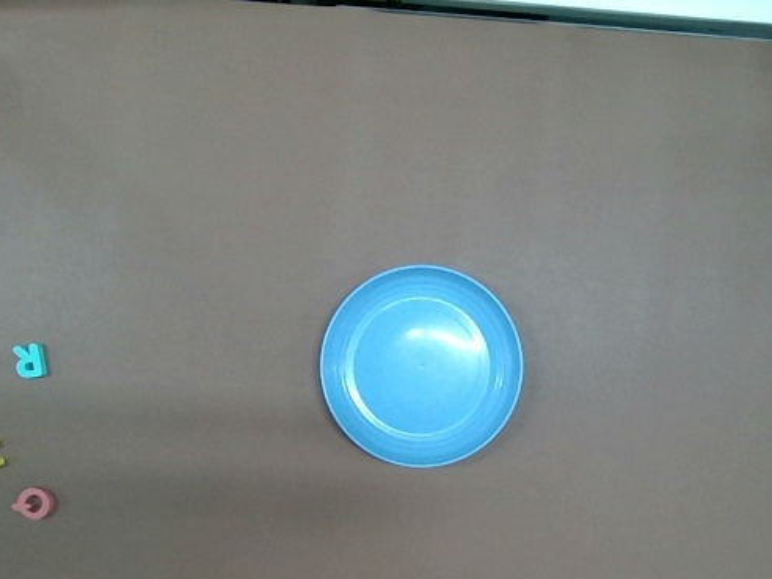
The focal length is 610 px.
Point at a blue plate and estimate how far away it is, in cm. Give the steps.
Pixel: (422, 352)
Edge pixels: (320, 366), (523, 366)
Apparent size = 523 − 320 = 203 px
Real size ≈ 19.8 cm
Distance = focal length × real size ÷ apparent size = 610 × 19.8 ÷ 203 = 59.5 cm
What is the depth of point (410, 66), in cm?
60.3
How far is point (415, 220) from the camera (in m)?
0.610
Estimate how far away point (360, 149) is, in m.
0.607
